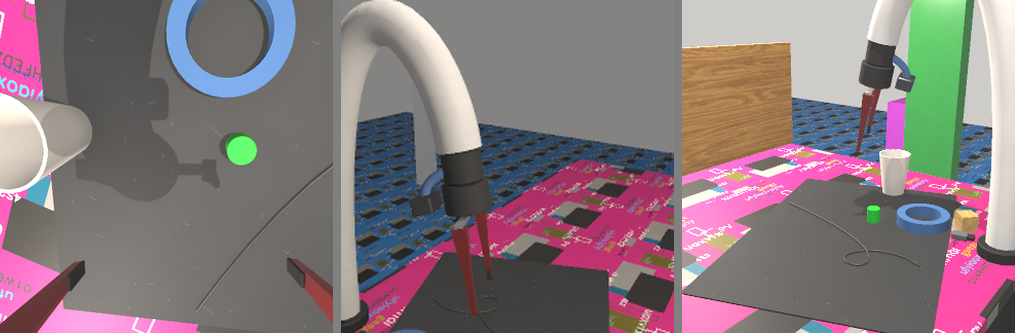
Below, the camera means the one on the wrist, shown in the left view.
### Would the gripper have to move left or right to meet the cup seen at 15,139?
left

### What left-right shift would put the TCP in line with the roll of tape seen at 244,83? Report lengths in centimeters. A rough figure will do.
right: 5

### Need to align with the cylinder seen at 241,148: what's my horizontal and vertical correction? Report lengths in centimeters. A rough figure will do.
right: 5 / up: 6

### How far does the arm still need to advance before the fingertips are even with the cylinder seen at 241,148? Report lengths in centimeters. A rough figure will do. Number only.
12

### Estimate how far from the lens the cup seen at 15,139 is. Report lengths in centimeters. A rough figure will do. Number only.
25

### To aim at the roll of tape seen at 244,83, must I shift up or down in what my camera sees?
up

